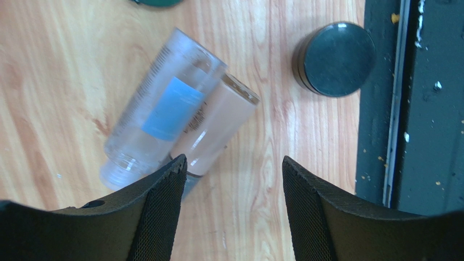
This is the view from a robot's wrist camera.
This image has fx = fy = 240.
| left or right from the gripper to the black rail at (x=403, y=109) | right |
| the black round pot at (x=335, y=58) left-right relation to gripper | right |
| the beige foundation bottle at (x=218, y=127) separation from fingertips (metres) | 0.026 |
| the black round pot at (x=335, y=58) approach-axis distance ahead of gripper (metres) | 0.045 |
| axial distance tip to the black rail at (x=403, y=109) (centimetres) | 5.5 |
